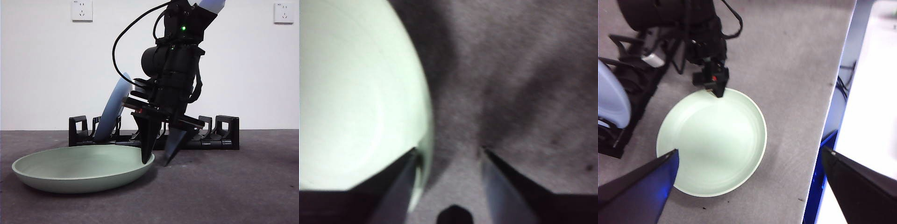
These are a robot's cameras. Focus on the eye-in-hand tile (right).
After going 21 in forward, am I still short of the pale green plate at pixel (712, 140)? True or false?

False

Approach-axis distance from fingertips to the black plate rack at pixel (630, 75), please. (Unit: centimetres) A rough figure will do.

33 cm

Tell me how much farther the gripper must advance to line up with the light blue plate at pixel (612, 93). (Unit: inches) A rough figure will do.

9 in

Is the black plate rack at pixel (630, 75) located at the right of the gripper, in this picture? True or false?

False

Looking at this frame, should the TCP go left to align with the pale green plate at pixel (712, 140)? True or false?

True

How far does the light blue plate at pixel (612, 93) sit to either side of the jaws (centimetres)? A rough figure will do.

Left: 23 cm

